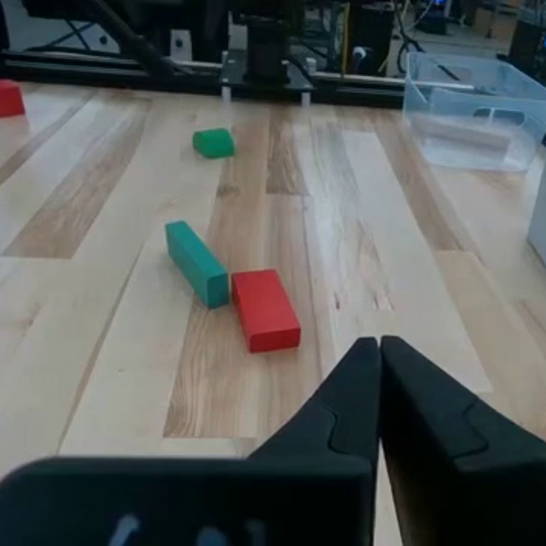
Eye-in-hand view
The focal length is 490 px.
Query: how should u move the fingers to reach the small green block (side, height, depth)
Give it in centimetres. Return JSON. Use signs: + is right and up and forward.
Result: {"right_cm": -13.2, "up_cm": 0.5, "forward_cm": 42.0}
